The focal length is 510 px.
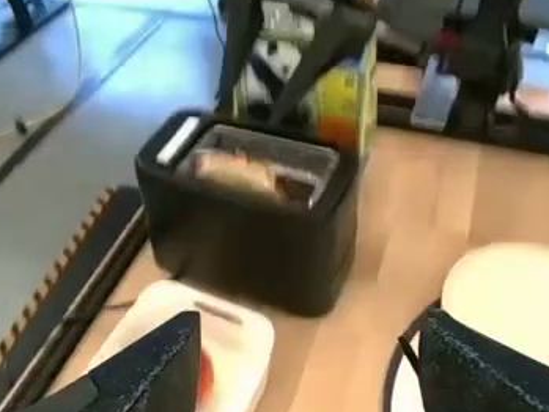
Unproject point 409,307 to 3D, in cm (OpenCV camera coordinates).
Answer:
(15.0, 11.3, 56.4)

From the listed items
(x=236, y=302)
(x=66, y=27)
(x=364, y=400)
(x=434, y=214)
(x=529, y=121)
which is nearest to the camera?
(x=364, y=400)

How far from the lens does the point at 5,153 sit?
2123 millimetres

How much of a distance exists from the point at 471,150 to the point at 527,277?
239 mm

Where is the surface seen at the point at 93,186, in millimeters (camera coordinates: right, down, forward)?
(-704, -75, 1963)

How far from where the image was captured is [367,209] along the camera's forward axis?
2.205ft

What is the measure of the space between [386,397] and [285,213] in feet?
0.68

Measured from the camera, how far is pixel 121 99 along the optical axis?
238.9cm

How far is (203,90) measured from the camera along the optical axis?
243.1 cm

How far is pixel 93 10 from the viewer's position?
3.06 metres

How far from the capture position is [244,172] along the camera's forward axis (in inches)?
19.13

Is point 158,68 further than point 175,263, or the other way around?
point 158,68

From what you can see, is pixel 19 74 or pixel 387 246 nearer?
pixel 387 246

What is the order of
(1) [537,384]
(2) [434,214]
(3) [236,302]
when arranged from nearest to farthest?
(1) [537,384] < (3) [236,302] < (2) [434,214]

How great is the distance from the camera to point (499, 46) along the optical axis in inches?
25.92

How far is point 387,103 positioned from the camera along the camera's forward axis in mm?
812

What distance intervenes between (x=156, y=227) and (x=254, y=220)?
0.424 ft

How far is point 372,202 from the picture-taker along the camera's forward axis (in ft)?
2.24

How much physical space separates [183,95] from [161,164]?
199.0cm

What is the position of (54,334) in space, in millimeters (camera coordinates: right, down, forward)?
(-237, 138, 530)

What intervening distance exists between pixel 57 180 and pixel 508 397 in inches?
83.52

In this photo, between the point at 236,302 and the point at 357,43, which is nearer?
the point at 357,43

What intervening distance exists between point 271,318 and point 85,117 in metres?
2.01
